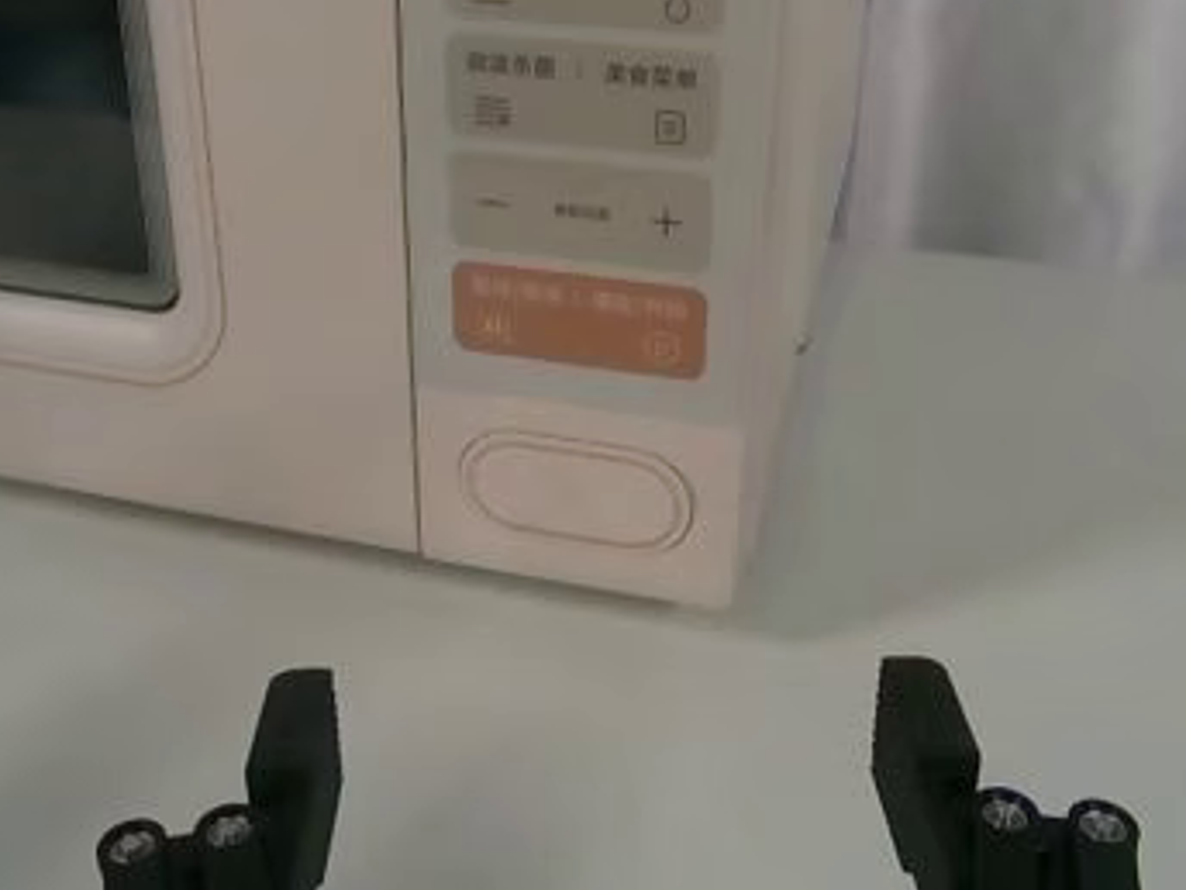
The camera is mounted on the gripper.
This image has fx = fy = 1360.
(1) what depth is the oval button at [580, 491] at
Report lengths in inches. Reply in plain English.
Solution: The distance from the camera to the oval button at [580, 491] is 12.9 in.
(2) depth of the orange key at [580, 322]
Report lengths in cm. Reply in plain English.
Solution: The camera is separated from the orange key at [580, 322] by 30.8 cm.
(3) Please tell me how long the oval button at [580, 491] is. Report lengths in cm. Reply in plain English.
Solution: At full length, the oval button at [580, 491] measures close to 5.7 cm.
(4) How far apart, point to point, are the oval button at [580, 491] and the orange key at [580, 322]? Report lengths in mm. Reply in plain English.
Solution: The 3D distance between the oval button at [580, 491] and the orange key at [580, 322] comes to 46 mm.
